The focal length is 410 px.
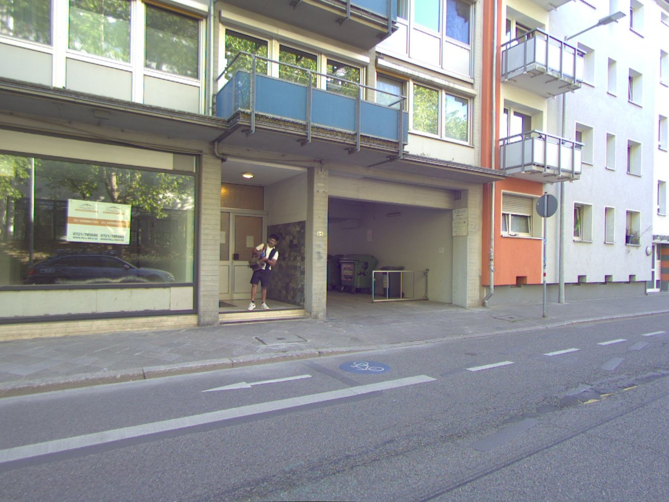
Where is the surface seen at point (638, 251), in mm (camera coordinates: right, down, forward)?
(12692, 33, 18016)

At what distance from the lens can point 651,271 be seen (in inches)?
782

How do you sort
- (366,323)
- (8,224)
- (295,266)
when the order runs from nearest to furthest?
(366,323)
(295,266)
(8,224)

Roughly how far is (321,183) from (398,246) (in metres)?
6.10

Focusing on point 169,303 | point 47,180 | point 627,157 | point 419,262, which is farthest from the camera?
point 627,157

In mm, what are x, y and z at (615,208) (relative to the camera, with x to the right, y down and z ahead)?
(11042, -1590, 16927)

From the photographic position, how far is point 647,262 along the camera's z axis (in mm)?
19765

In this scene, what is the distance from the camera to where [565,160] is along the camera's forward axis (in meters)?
12.9

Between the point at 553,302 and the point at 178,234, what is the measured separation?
11568 mm

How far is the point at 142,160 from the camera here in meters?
7.50

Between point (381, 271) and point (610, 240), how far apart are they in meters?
9.41

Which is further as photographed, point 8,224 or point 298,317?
point 8,224

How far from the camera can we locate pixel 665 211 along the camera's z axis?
1960 centimetres

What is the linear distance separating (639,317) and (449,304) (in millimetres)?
4913

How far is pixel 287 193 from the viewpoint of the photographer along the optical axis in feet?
34.0

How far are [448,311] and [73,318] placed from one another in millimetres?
8480

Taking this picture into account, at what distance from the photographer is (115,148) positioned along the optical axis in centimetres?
723

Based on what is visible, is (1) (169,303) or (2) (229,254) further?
(2) (229,254)

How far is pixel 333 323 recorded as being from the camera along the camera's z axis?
28.9 ft

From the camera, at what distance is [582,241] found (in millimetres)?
15607

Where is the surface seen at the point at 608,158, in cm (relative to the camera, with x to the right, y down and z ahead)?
(1070, -347, 1676)

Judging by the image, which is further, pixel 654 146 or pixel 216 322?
pixel 654 146

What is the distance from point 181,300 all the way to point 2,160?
376 cm
